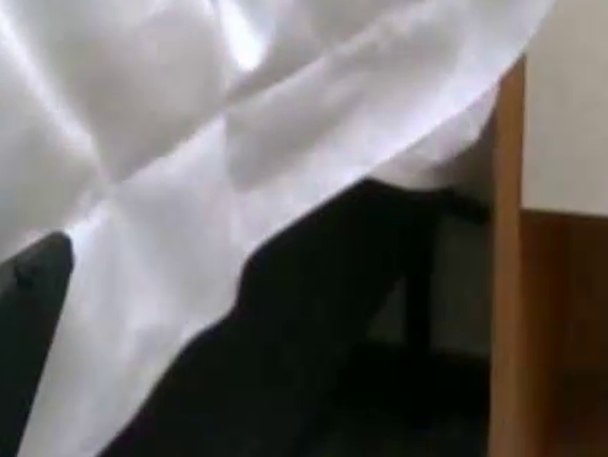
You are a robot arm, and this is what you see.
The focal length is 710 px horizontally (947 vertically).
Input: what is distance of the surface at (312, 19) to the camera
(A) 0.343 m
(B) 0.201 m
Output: B
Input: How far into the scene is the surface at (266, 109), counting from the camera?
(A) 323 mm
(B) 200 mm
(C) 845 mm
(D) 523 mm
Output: B
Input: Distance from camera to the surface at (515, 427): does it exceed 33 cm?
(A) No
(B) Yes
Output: B
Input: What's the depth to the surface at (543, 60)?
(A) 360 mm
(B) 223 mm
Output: A
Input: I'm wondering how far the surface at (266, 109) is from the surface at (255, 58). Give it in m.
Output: 0.015 m
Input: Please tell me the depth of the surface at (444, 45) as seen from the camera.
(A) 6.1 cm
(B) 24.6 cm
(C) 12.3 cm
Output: B
